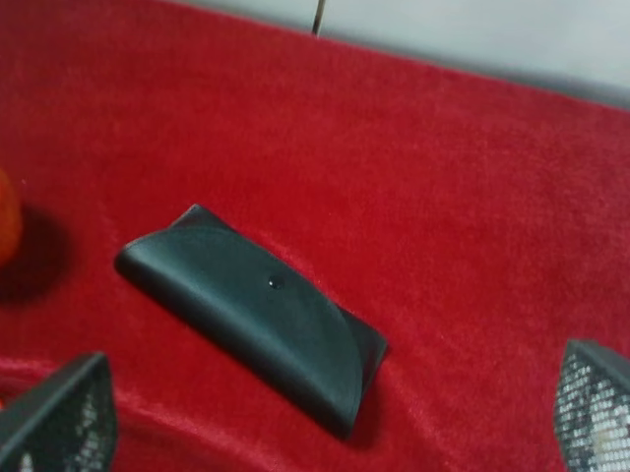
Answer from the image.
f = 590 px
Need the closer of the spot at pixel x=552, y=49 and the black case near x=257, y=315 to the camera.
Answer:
The black case near x=257, y=315
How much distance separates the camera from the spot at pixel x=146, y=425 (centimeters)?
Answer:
Approx. 35.2 cm
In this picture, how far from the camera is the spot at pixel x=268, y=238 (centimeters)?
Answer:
Approx. 41.8 cm
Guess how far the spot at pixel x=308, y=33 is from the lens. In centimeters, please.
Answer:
Approx. 50.5 cm
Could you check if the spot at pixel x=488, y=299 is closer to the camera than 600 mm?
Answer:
Yes
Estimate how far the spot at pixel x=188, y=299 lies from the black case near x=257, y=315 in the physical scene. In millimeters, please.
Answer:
Approx. 43 mm
